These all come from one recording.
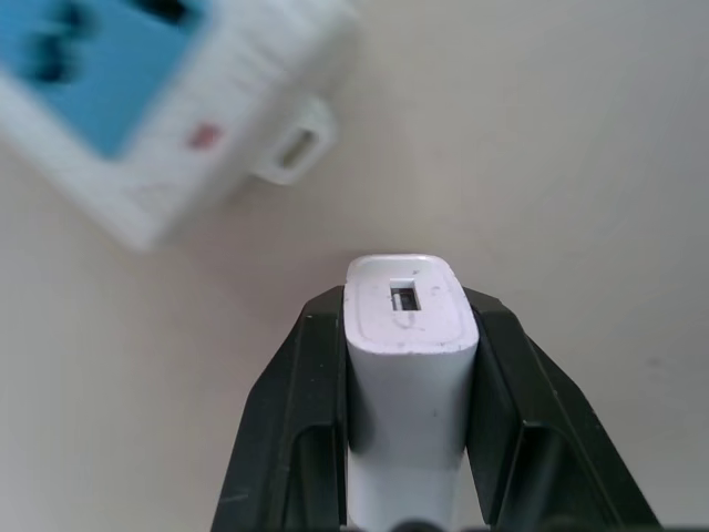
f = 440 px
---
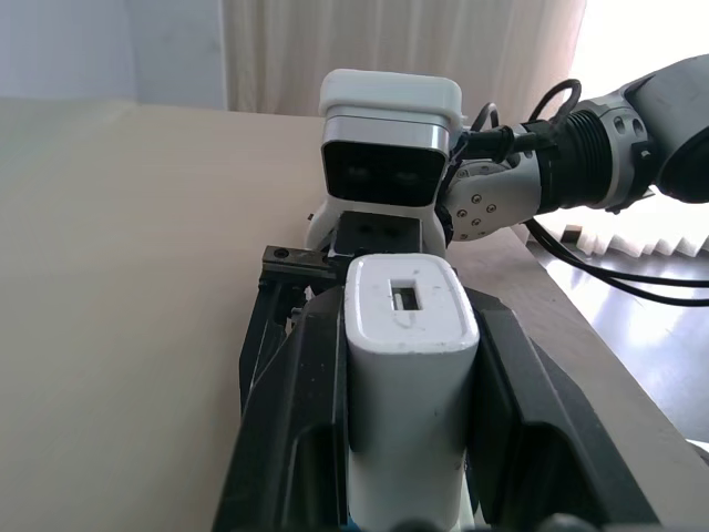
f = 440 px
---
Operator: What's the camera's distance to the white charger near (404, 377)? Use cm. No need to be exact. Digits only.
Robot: 7
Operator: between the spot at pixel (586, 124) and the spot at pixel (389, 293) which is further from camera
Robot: spot at pixel (586, 124)
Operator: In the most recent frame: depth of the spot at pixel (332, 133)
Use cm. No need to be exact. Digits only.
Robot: 14
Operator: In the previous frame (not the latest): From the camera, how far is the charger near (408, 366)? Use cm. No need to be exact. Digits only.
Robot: 7
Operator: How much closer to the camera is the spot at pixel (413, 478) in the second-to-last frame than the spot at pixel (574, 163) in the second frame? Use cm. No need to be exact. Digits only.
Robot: 16
